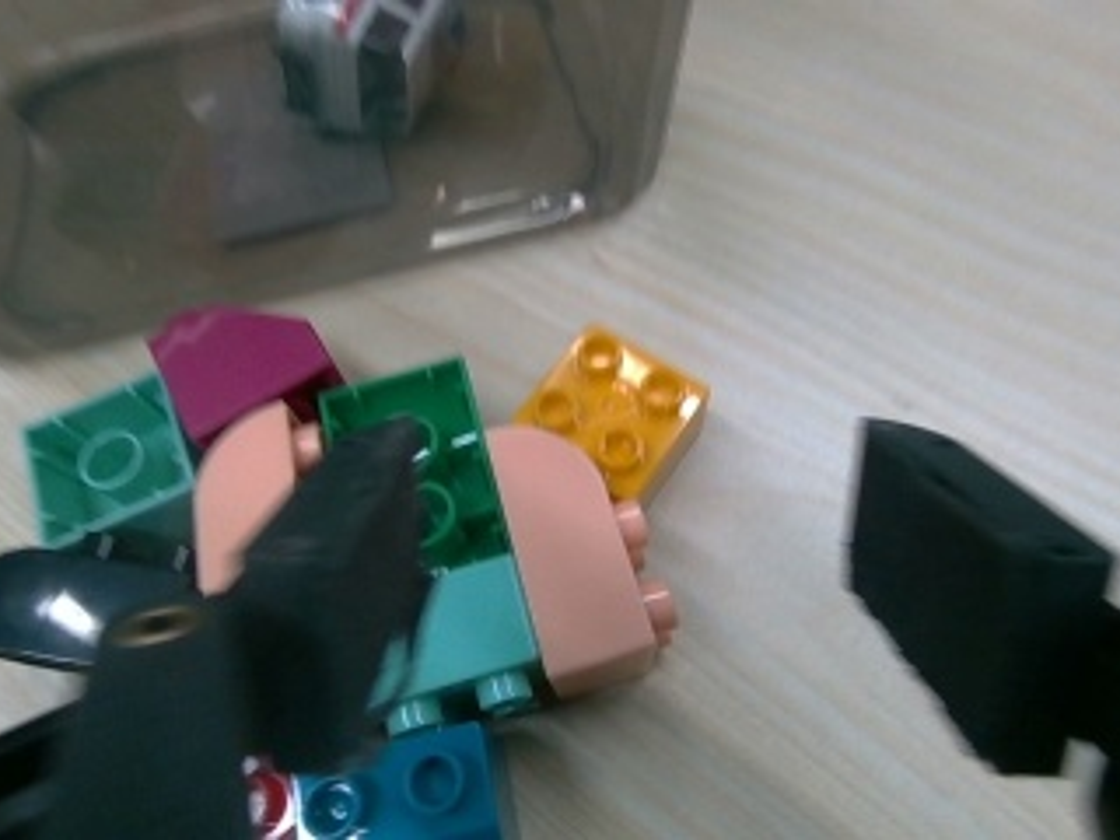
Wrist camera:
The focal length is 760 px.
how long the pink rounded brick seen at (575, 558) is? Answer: Around 4.5 centimeters.
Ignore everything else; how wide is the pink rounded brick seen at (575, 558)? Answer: Around 1.9 centimeters.
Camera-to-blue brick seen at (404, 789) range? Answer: Around 12.0 centimeters.
